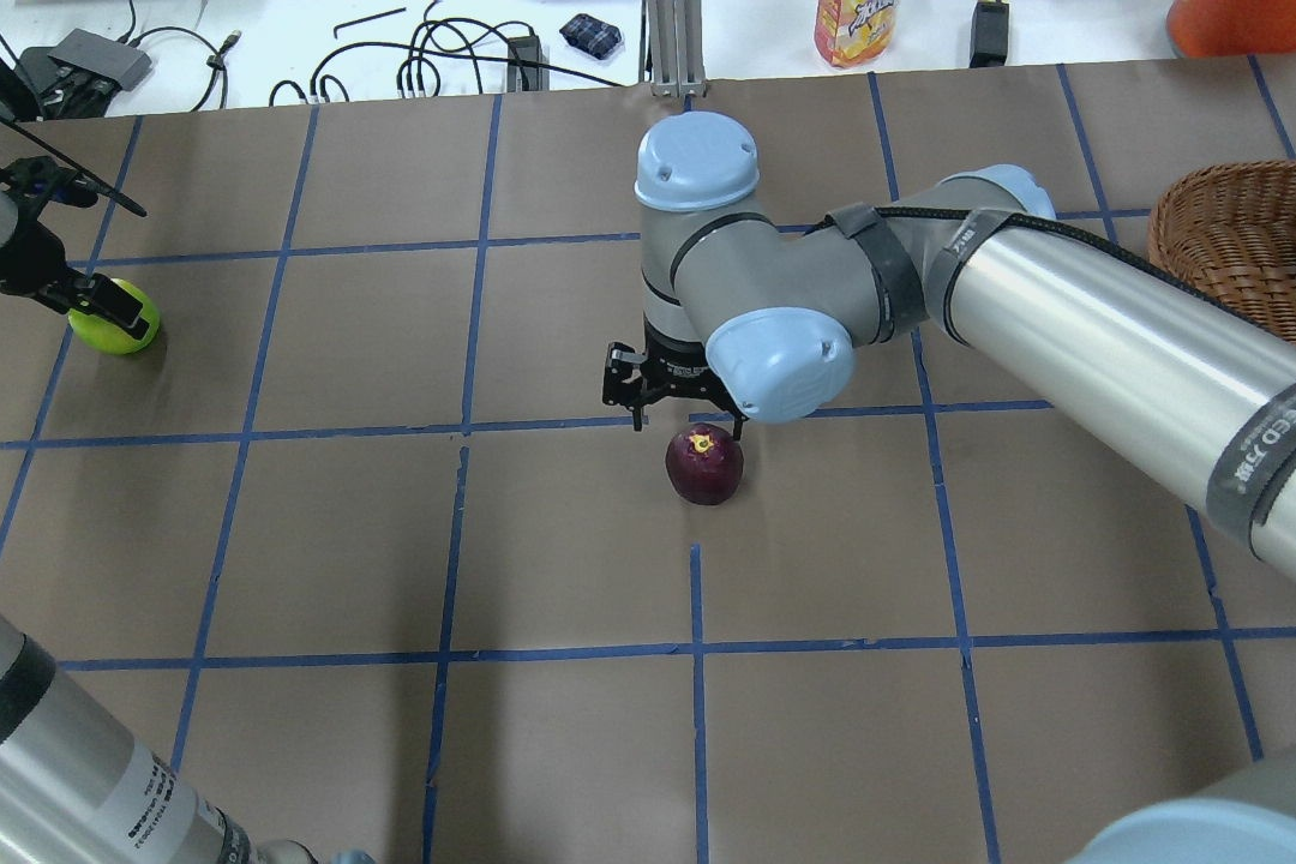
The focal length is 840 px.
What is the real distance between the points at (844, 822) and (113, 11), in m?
1.542
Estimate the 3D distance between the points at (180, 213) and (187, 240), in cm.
4.7
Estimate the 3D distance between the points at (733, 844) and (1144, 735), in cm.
37.3
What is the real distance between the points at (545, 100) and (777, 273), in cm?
73.3
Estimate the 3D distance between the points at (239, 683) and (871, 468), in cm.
65.0
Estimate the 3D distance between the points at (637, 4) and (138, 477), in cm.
94.9
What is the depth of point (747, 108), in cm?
105.0
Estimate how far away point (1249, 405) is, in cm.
31.7
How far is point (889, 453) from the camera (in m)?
0.860
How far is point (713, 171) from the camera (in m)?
0.496
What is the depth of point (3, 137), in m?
1.113
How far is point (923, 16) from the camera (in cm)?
121.7
